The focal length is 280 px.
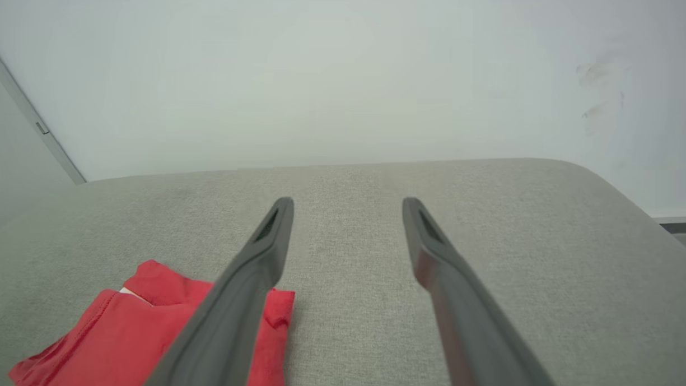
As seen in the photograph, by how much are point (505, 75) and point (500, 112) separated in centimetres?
7.8

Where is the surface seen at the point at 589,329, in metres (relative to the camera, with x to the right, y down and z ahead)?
(0.214, 0.118, 0.228)

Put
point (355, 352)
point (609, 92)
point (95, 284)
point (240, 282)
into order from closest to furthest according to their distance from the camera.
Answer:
point (240, 282) → point (355, 352) → point (95, 284) → point (609, 92)

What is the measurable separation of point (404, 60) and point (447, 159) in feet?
0.838

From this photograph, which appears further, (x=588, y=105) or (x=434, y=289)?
(x=588, y=105)

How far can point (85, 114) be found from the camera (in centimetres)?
72.8

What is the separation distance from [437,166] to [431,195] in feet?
0.346

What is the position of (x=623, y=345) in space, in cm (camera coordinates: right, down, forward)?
(23.4, 12.8, 21.5)

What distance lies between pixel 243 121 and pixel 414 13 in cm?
45.0

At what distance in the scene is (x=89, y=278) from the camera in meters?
0.333

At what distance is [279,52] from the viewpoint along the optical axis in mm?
577

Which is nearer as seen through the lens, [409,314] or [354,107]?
[409,314]

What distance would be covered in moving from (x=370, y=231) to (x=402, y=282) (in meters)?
0.083

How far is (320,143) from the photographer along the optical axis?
0.686 meters

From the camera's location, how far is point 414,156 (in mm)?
675

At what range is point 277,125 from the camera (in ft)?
2.211

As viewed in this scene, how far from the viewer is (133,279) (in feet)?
0.976

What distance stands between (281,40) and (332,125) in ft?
0.688

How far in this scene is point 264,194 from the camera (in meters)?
0.451

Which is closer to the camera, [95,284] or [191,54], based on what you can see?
[95,284]

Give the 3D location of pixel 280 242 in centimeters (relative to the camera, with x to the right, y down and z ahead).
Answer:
(-2.0, 1.6, 8.9)

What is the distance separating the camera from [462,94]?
22.83 inches

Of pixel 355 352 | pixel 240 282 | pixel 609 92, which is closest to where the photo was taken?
pixel 240 282
